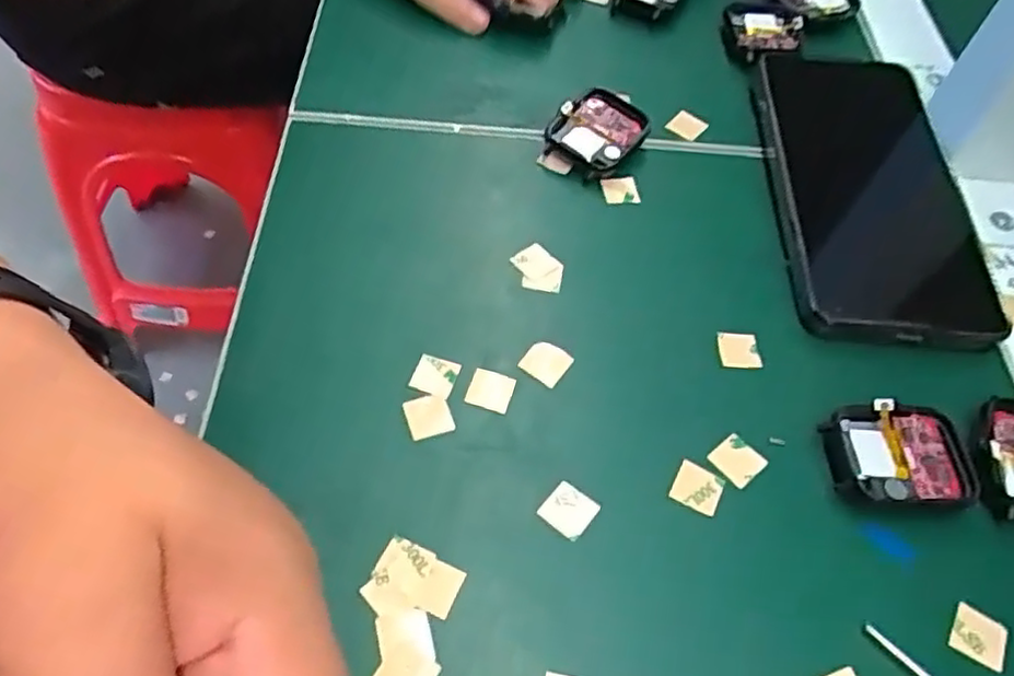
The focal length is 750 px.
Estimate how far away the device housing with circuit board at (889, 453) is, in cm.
25.8
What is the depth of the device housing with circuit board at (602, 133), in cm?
34.3
